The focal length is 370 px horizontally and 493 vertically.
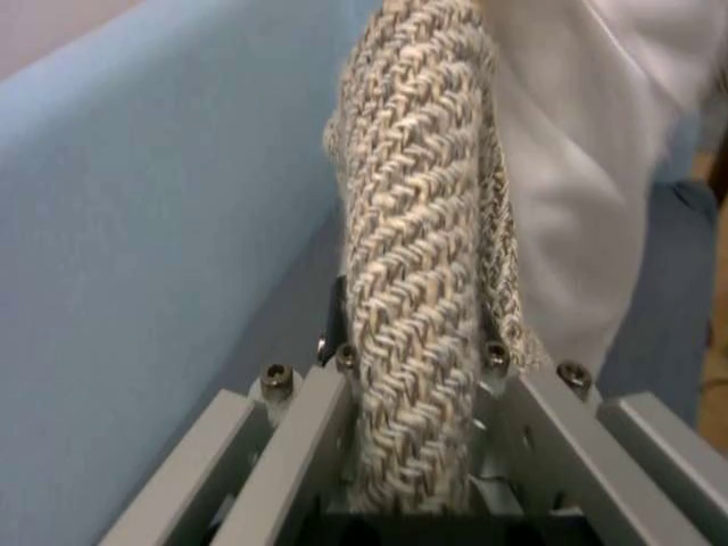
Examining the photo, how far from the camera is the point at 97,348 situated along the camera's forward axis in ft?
1.542

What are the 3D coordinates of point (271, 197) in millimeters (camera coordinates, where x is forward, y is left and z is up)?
(646, 157, 106)

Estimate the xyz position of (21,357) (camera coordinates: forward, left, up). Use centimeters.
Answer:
(41.2, 38.3, -6.7)

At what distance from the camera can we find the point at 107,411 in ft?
1.605

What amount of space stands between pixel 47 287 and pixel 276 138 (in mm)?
360

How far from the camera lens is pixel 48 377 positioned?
433 millimetres

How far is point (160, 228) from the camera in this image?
0.509 metres

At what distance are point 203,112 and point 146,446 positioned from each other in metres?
0.375

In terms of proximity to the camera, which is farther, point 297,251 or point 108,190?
point 297,251

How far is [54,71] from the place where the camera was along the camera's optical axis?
433mm

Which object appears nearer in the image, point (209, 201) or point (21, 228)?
point (21, 228)

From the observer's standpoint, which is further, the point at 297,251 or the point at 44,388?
the point at 297,251

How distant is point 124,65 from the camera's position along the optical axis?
459 millimetres

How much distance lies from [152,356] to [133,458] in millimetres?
113

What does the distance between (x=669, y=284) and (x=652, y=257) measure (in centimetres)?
3.7

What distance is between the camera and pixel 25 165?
39.6 centimetres

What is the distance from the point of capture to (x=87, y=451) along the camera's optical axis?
1.559 ft
